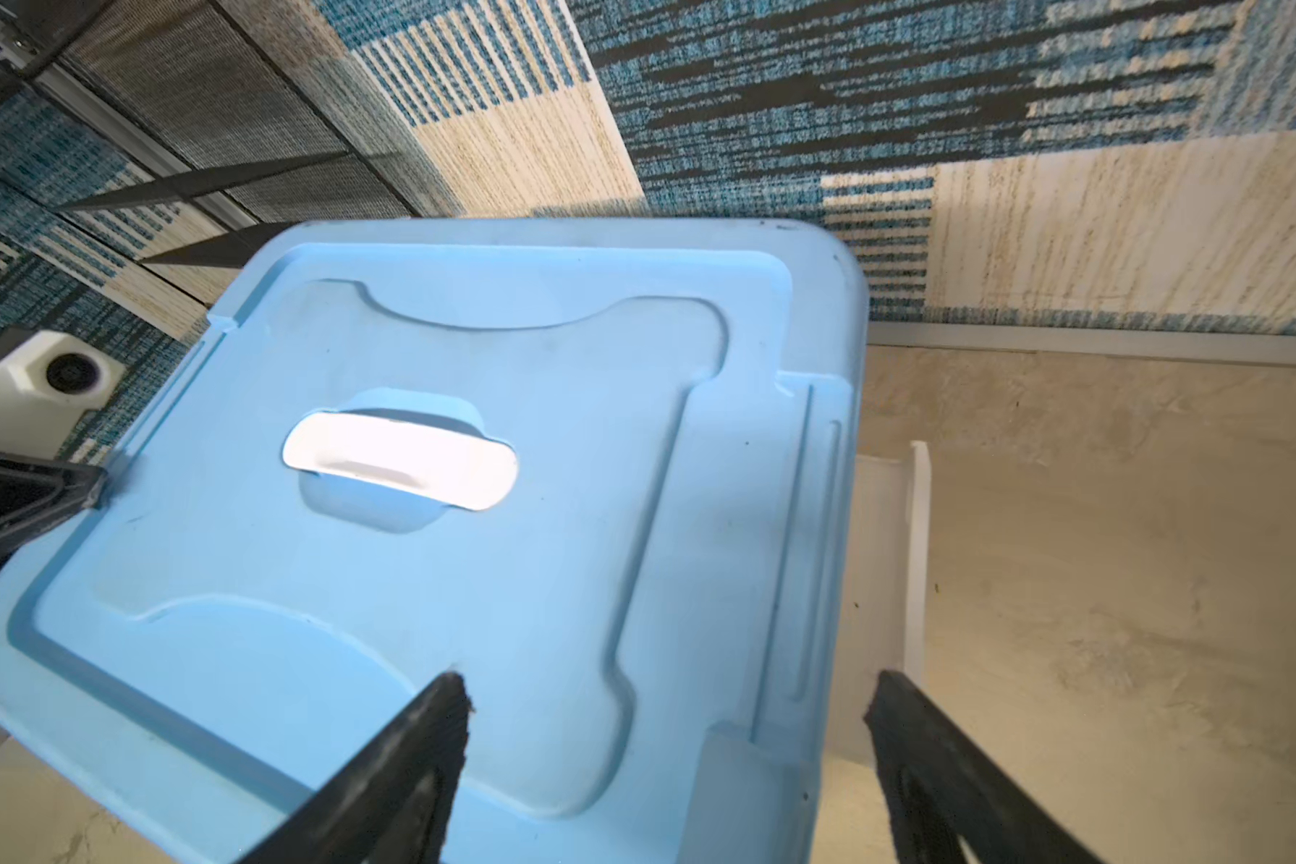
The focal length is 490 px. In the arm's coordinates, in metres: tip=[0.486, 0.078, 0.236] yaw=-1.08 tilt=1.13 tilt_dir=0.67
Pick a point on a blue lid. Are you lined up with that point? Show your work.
Blue lid: at (222, 625)
Going straight down, the gripper lands at: (741, 741)
Offset right in the image ≈ -0.193 m
Offset up in the image ≈ 0.041 m
Image right, in the arm's axes = (cos(yaw), sin(yaw)) = (cos(-1.08), sin(-1.08)) = (0.471, -0.882)
Image up, in the arm's axes = (-sin(yaw), cos(yaw)) = (0.882, 0.471)
Move = offset right * image right + offset up * image up = -0.193 * (0.471, -0.882) + 0.041 * (0.882, 0.471) = (-0.055, 0.190) m
New position = tip + move = (0.486, 0.078) + (-0.055, 0.190) = (0.431, 0.268) m
Length of the move = sqrt((-0.055)^2 + 0.190^2) = 0.198 m
Lined up (within 0.02 m)? 0.198 >= 0.02, so no
